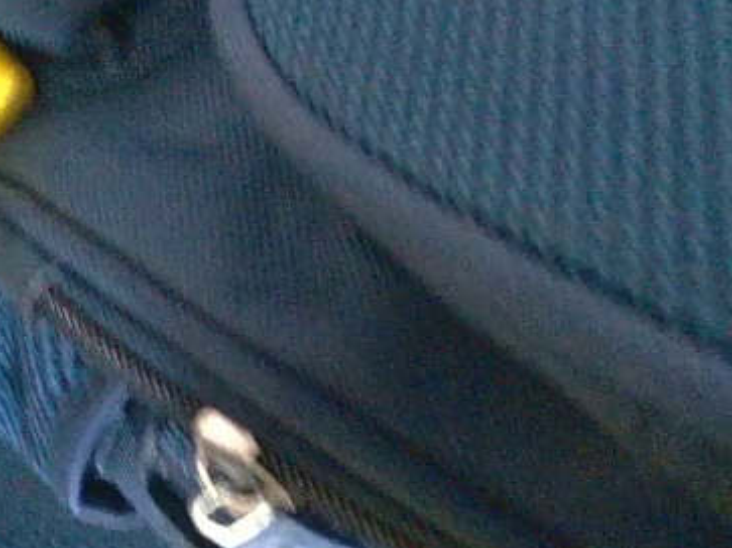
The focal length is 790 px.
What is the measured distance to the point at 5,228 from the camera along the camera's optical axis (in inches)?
3.80

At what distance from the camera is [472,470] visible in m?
0.08

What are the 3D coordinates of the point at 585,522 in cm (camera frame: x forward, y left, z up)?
(7.4, -2.0, -2.3)

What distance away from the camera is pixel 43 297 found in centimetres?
9.2

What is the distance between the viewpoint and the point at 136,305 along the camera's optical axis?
8.7cm

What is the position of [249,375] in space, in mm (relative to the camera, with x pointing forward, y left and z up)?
(81, 12, -11)

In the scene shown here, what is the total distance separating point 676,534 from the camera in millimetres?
71

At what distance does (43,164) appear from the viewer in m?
0.10

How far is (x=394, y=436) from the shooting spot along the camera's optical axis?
0.254 ft

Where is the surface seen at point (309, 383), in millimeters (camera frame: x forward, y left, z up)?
(79, 6, -11)

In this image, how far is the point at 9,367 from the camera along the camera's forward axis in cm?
13.7

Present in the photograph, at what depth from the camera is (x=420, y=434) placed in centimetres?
7.7
